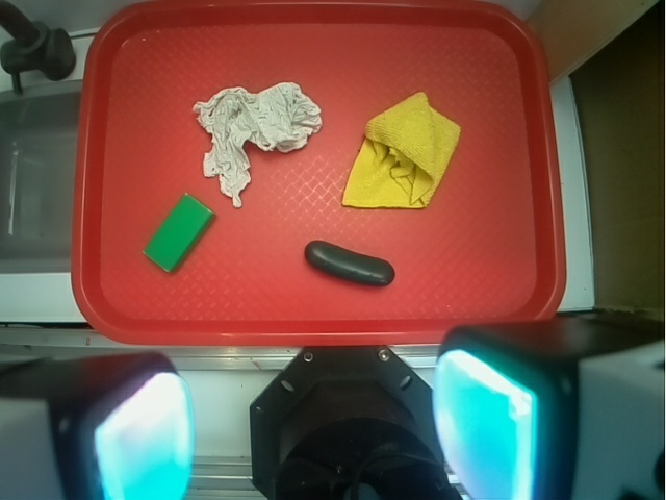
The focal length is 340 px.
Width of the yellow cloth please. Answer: Around 7.1 cm, I'd say.
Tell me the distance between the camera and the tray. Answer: Looks like 29.2 cm.
